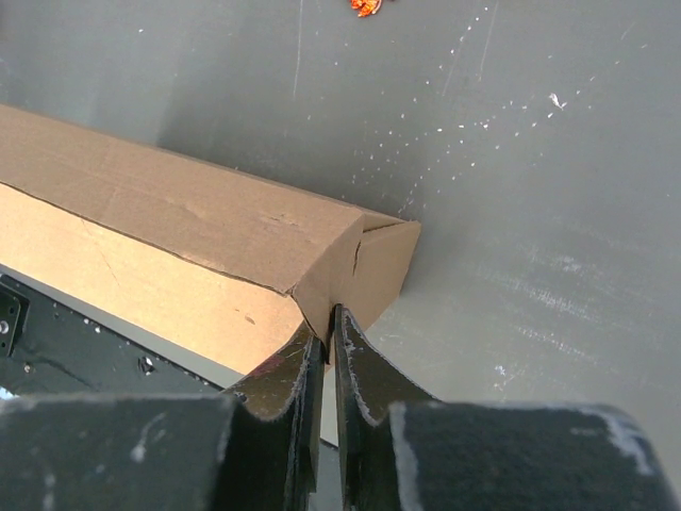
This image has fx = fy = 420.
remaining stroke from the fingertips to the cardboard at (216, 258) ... 15 mm
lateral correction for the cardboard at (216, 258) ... left
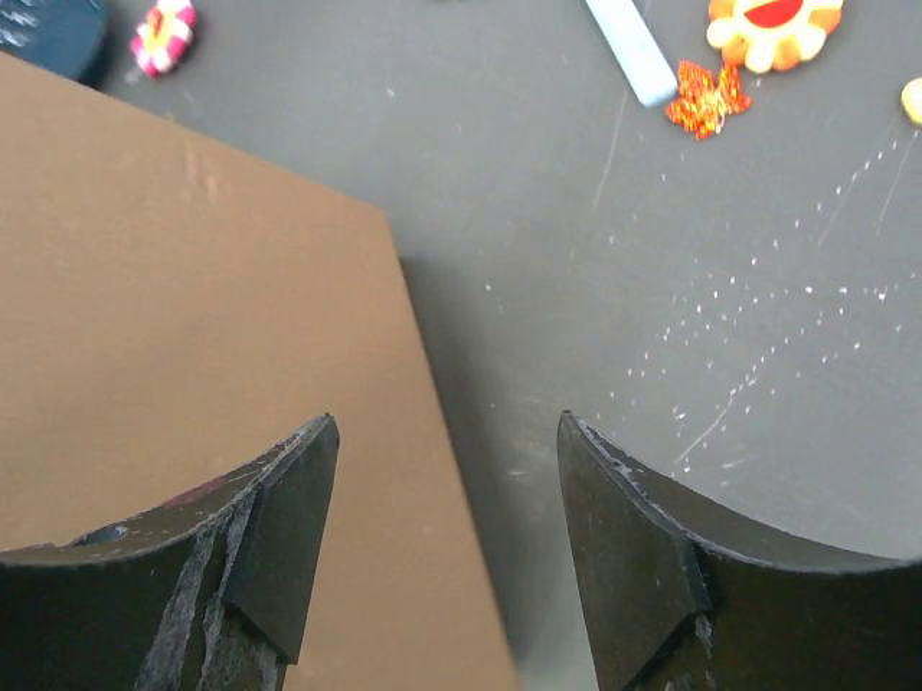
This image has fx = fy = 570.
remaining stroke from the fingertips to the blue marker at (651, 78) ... 261 mm
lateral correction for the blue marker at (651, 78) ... right
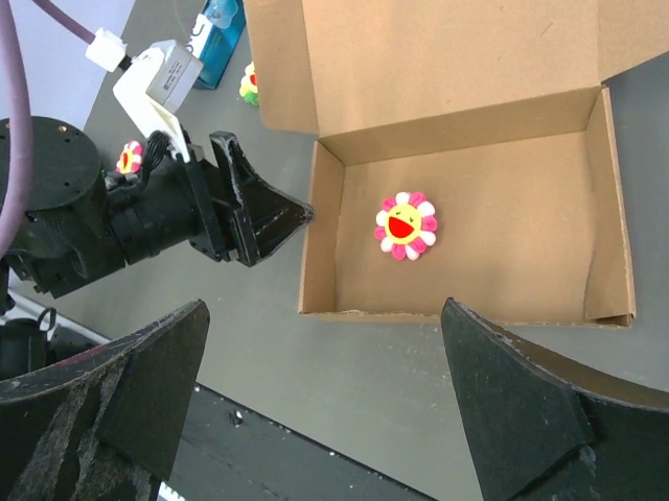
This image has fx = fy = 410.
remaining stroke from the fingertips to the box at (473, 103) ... 249 mm
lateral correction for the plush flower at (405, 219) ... right
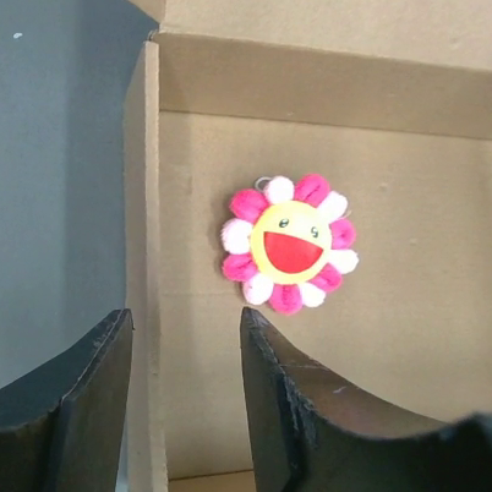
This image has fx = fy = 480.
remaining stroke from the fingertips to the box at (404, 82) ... 121 mm
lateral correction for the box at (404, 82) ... right
